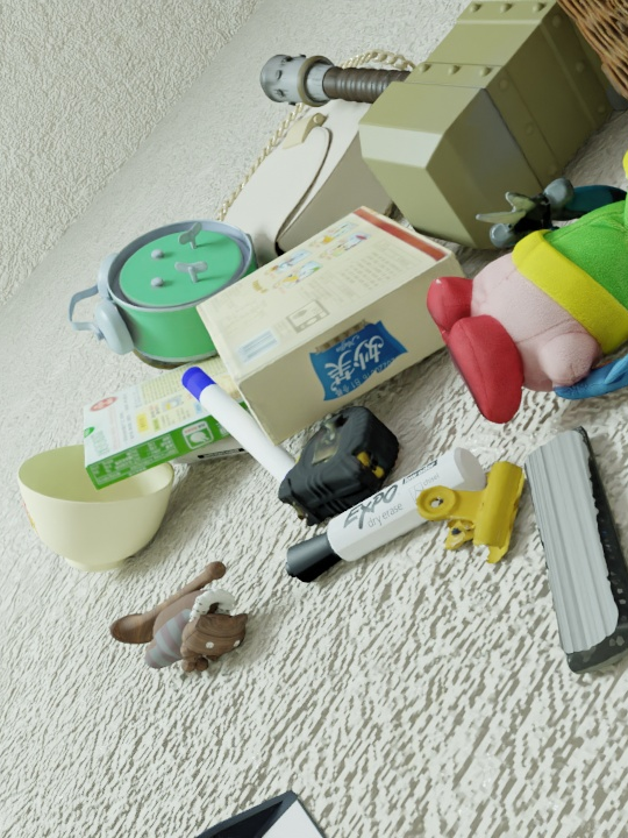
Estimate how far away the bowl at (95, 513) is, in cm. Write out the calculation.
Opposite edges: (19, 489), (173, 489)
True size ≈ 11.8 cm
Apparent size = 173 - 19 = 154 px
Focal length ≈ 1070 px
Depth = focal length · true size / apparent size = 1070 · 11.8 / 154 = 82.0 cm
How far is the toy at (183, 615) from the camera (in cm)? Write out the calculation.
Opposite edges: (111, 636), (225, 567)
True size ≈ 7.8 cm
Apparent size = √((225 - 111)² + (636 - 567)²) = 133 px
Depth = focal length · true size / apparent size = 1070 · 7.8 / 133 = 62.8 cm
